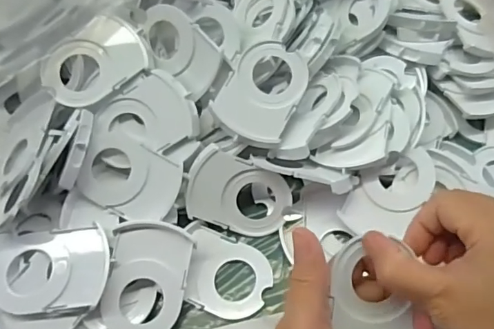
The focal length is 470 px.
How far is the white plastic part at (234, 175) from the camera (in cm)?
35.7
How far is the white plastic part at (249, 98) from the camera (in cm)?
35.4
